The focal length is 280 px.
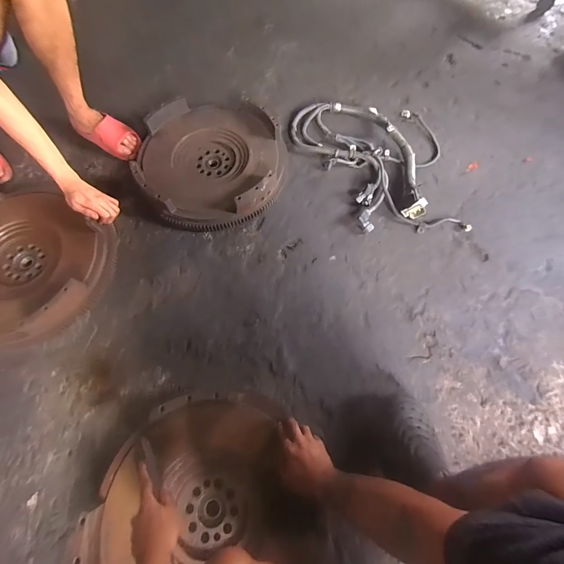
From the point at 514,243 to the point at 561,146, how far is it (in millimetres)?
507

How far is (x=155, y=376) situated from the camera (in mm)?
755

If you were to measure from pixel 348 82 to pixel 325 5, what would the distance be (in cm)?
53.0

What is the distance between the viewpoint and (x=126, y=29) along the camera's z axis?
4.783 ft

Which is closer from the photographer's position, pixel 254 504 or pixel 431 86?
pixel 254 504

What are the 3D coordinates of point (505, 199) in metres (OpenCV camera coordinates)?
(0.711, -0.263, 0.899)

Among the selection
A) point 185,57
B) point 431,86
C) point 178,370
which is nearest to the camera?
point 178,370

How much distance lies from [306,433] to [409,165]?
865 millimetres

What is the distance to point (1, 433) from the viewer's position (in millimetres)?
720

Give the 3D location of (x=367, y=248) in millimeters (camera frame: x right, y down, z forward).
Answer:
(262, -102, 868)

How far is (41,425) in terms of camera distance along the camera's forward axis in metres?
0.73

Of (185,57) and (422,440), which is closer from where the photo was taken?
(422,440)

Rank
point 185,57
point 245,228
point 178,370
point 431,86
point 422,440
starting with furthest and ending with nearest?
point 185,57 → point 431,86 → point 245,228 → point 178,370 → point 422,440

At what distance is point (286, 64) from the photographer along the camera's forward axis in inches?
46.57

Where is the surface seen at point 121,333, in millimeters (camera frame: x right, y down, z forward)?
(-452, 146, 804)

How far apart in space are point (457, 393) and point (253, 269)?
24.68 inches

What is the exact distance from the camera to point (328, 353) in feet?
2.50

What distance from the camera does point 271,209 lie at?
91.6cm

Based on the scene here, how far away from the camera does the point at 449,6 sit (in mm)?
1322

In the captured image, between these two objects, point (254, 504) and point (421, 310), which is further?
point (421, 310)

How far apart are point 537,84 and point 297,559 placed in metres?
1.76

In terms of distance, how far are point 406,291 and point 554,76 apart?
117.6cm

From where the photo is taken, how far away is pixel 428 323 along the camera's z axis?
0.79 meters
